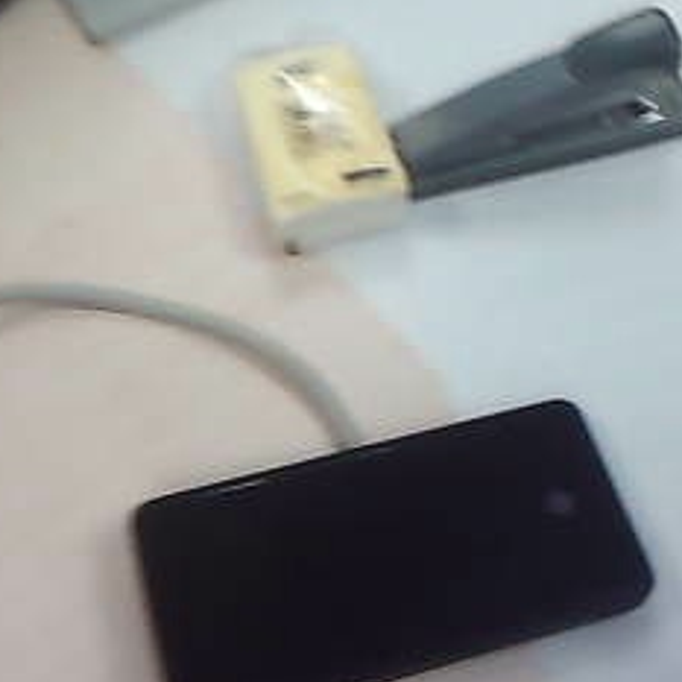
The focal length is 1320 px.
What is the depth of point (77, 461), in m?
0.487
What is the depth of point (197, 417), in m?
0.497
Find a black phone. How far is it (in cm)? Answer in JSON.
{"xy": [361, 566], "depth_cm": 45.1}
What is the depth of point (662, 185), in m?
0.556
